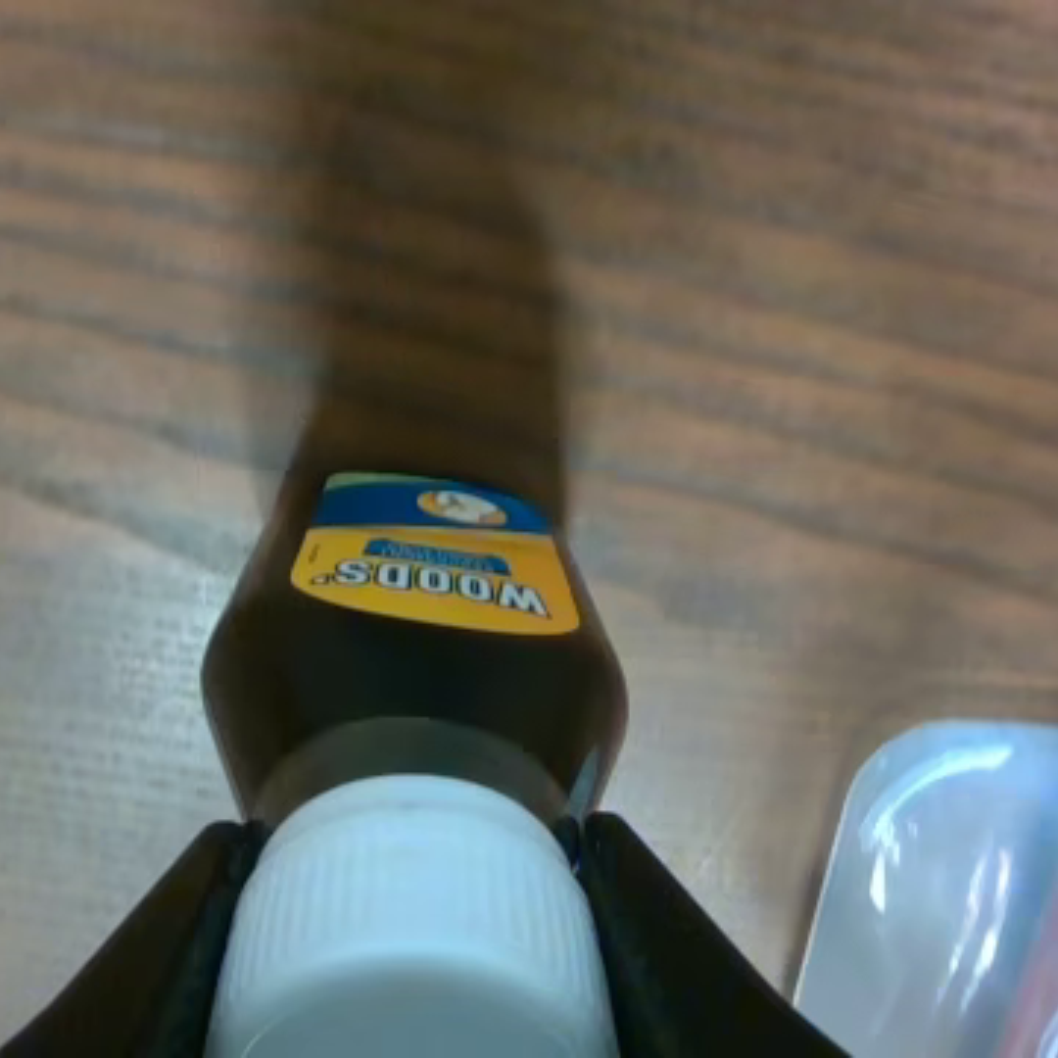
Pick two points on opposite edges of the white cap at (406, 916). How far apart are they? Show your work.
True size ≈ 2.8 cm
Edges: (236, 916), (589, 916)
Size in the image = 589 - 236 = 353 px
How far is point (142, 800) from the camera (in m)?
0.186
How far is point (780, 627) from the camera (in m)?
0.175
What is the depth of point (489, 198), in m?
0.154
